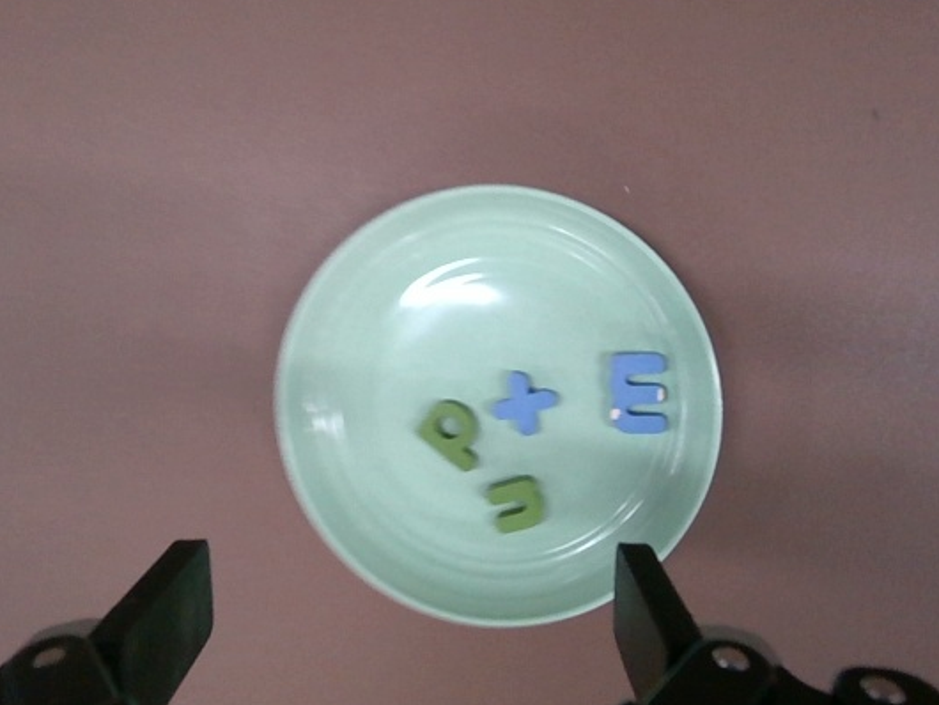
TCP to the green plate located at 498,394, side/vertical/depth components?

3.0 centimetres to the right, 1.3 centimetres up and 16.5 centimetres forward

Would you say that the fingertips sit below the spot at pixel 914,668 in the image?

no

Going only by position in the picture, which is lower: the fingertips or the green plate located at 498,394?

the fingertips

